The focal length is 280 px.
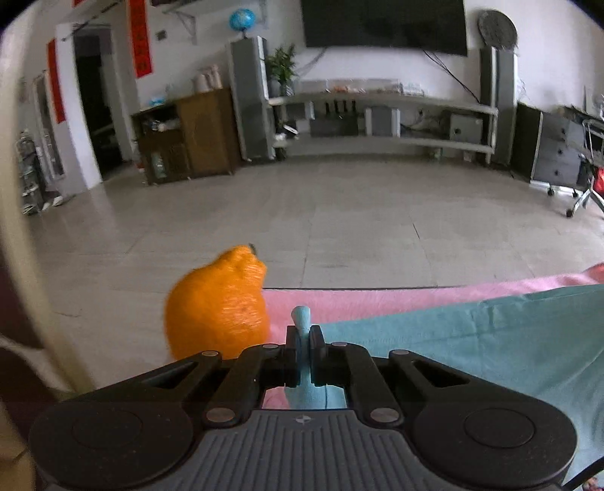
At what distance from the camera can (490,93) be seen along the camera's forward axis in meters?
1.44

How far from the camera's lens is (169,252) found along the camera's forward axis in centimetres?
118.5

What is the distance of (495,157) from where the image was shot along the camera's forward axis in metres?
1.71

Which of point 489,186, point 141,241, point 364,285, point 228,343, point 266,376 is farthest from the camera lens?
point 489,186

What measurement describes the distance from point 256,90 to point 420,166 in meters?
1.26

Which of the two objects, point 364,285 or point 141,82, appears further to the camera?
point 141,82

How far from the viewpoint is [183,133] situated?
169.8 cm

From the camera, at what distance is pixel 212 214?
4.701 ft

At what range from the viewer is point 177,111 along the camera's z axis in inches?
62.37

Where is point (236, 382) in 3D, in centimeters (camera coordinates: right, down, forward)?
(-2.0, 3.3, 7.4)

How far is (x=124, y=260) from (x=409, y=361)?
1.44 m

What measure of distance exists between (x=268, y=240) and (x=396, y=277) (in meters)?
0.54

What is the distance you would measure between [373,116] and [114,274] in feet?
5.92

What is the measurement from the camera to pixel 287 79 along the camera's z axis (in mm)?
1663

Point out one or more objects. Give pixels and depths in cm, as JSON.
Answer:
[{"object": "teal garment", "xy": [471, 340], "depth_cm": 24.2}, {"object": "pink cloth", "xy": [377, 298], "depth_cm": 30.4}, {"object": "large bumpy orange fruit", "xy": [219, 309], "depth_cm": 20.6}]

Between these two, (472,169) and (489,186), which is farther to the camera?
(472,169)

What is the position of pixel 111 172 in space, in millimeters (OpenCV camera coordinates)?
(-2468, -1197, 2805)

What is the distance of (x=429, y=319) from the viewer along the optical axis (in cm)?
27.0
